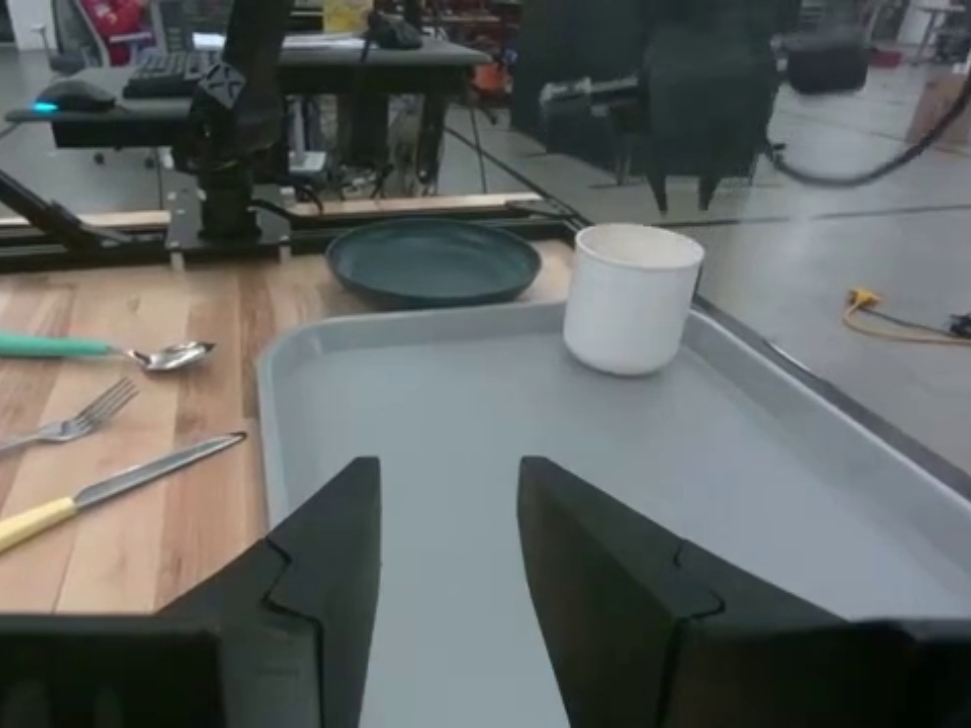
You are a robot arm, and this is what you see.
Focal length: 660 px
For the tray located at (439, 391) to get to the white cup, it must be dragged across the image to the right.
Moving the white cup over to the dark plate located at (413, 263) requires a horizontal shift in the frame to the left.
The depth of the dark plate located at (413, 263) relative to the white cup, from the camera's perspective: farther.
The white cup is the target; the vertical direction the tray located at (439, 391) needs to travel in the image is up.
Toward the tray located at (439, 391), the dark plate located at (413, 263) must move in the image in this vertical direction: down.
